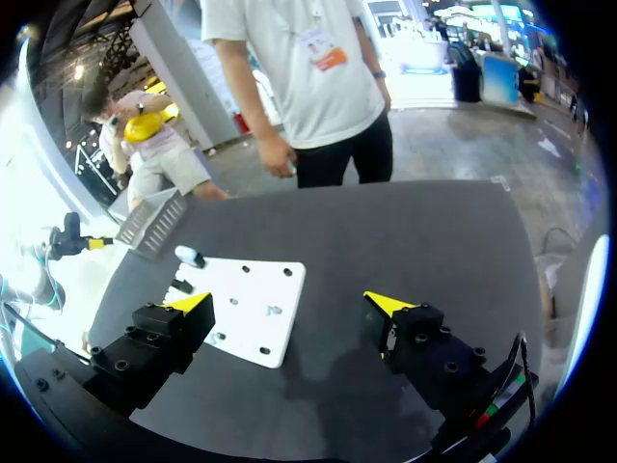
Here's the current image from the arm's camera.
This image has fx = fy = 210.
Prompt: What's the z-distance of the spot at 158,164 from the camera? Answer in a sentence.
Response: In this image, the depth of the spot at 158,164 is roughly 90.3 centimetres.

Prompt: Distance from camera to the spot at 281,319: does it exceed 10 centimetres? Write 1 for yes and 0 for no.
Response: 1

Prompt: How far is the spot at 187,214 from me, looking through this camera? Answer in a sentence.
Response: The camera's distance to the spot at 187,214 comes out to 57.5 centimetres.

